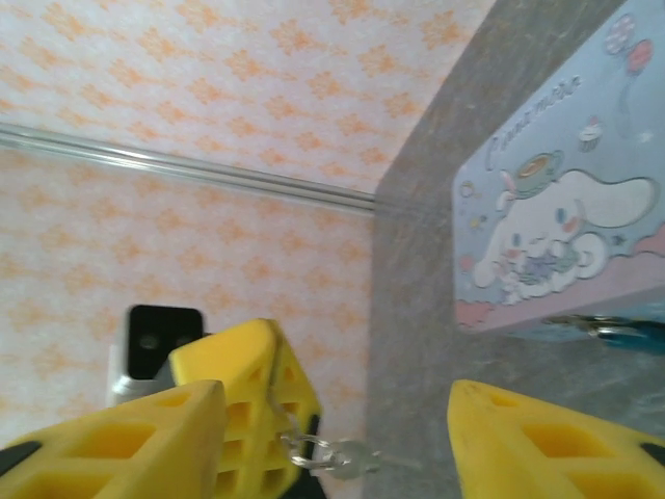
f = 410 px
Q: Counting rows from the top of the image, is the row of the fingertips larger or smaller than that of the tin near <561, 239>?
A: Larger
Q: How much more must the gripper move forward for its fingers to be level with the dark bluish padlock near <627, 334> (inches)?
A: 3.6 inches
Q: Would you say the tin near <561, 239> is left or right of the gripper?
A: Right
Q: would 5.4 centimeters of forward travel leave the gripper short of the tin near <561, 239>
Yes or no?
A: Yes
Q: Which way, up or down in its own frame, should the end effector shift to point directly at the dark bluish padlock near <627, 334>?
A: Down
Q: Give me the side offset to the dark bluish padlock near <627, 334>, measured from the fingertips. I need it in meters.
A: 0.143 meters to the right
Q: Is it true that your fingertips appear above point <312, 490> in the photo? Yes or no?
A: Yes
